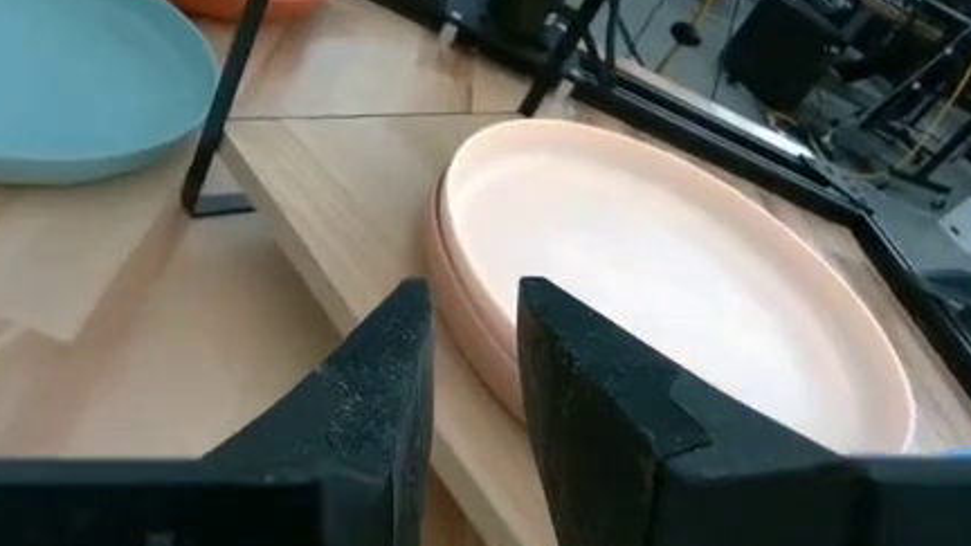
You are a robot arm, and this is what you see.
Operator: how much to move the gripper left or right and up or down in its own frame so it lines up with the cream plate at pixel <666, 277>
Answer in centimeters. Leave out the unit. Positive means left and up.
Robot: -9.1, -8.3
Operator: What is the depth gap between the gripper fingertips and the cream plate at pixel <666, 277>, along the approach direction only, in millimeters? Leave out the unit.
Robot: 162
